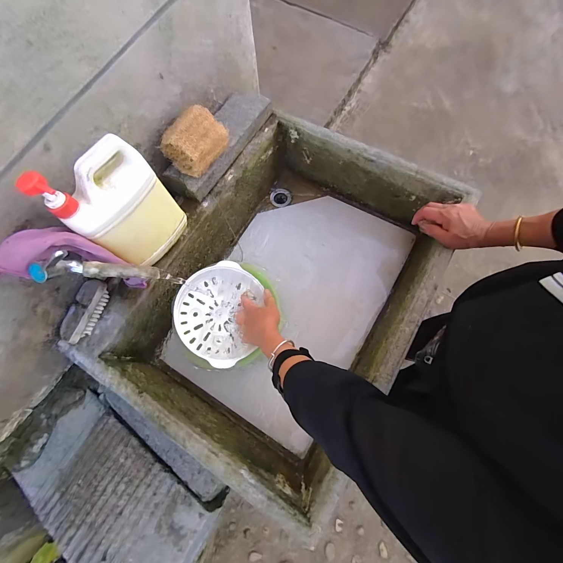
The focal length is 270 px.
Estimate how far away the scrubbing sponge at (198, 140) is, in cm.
52.8
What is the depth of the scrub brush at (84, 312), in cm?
51.2
